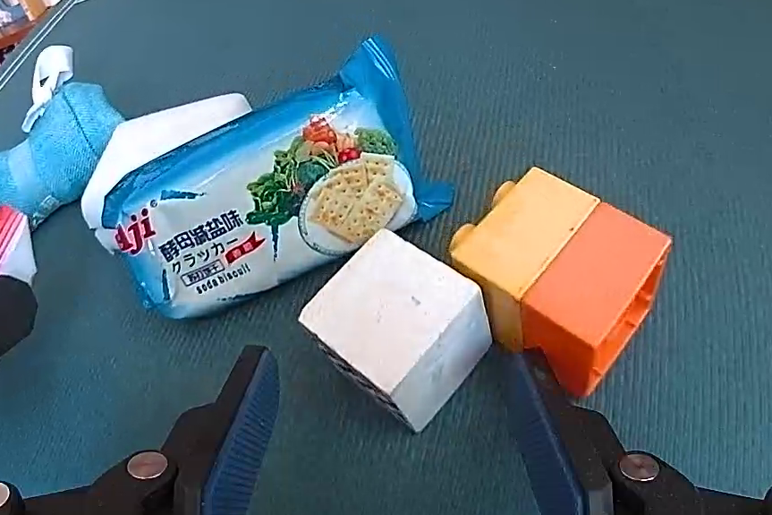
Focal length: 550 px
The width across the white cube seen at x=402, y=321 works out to 0.039m.
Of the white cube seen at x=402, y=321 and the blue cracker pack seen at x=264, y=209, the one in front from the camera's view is the white cube.
